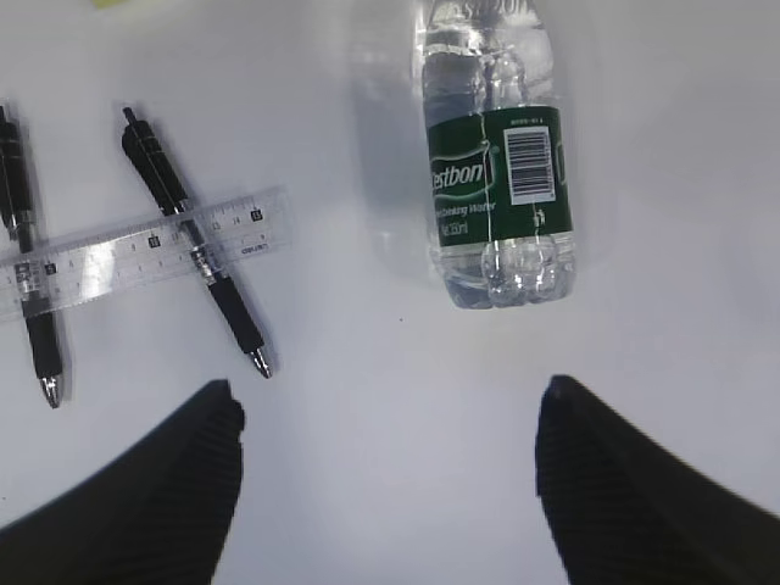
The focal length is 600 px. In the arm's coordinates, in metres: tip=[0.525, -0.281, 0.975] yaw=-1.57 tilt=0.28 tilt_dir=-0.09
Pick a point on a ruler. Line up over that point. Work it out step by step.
Ruler: pixel (74, 273)
Spot straight below the gripper: (370, 266)
Gap right in the image ≈ -0.141 m
Gap up in the image ≈ 0.000 m
Image right, in the arm's axes = (cos(yaw), sin(yaw)) = (cos(-1.57), sin(-1.57)) = (0.001, -1.000)
Image up, in the arm's axes = (-sin(yaw), cos(yaw)) = (1.000, 0.001)
Move = gap right × image right + gap up × image up = -0.141 × (0.001, -1.000) + 0.000 × (1.000, 0.001) = (0.000, 0.141) m
Target = tip + move = (0.525, -0.281) + (0.000, 0.141) = (0.525, -0.140) m
Distance to move = √(0.000² + 0.141²) = 0.141 m
Lined up before the move (within 0.02 m)? 0.141 ≥ 0.02, so no
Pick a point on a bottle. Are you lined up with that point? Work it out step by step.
Bottle: pixel (505, 250)
Spot straight below the gripper: (370, 266)
Gap right in the image ≈ 0.055 m
Gap up in the image ≈ 0.015 m
Image right, in the arm's axes = (cos(yaw), sin(yaw)) = (cos(-1.57), sin(-1.57)) = (0.001, -1.000)
Image up, in the arm's axes = (-sin(yaw), cos(yaw)) = (1.000, 0.001)
Move = gap right × image right + gap up × image up = 0.055 × (0.001, -1.000) + 0.015 × (1.000, 0.001) = (0.015, -0.055) m
Target = tip + move = (0.525, -0.281) + (0.015, -0.055) = (0.540, -0.336) m
Distance to move = √(0.015² + (-0.055)²) = 0.057 m
Lined up (within 0.02 m)? 0.057 ≥ 0.02, so no
